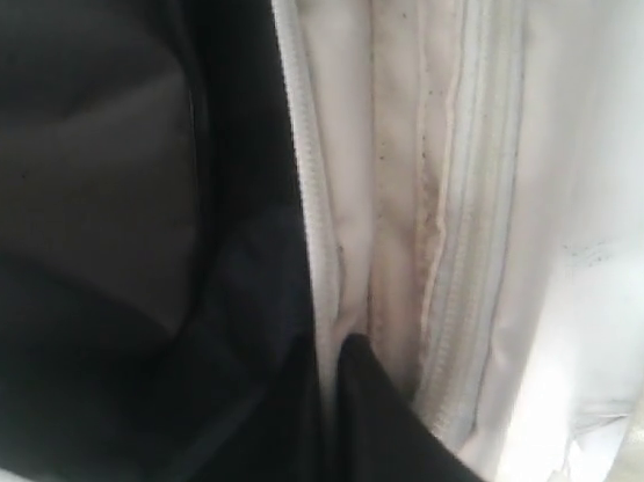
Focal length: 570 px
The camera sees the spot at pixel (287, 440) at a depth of 3.1 inches.
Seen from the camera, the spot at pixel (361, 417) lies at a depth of 3.3 inches.
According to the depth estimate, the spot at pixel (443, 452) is 3.0 inches from the camera.
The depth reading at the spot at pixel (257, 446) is 3.0 inches.
